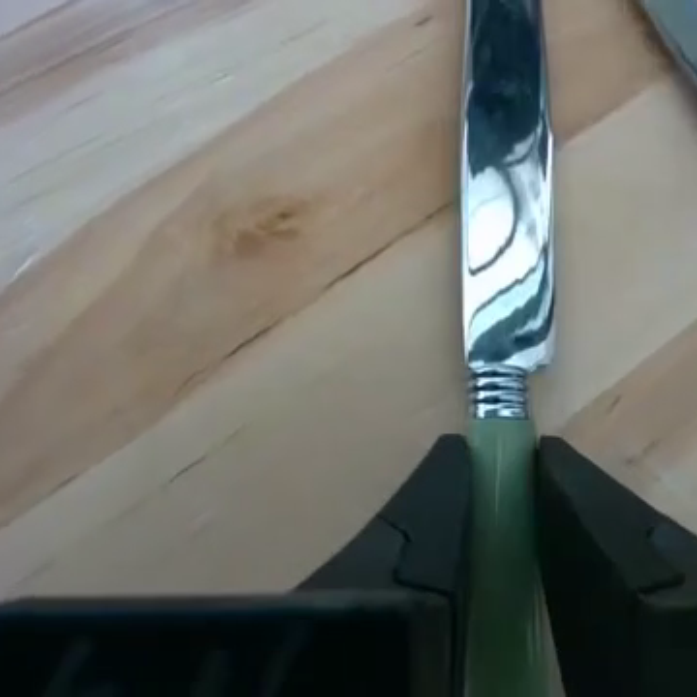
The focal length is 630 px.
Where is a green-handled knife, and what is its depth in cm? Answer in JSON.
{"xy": [508, 142], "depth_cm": 10.3}
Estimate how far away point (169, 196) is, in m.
0.108
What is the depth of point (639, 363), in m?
0.100
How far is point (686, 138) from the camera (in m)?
0.108
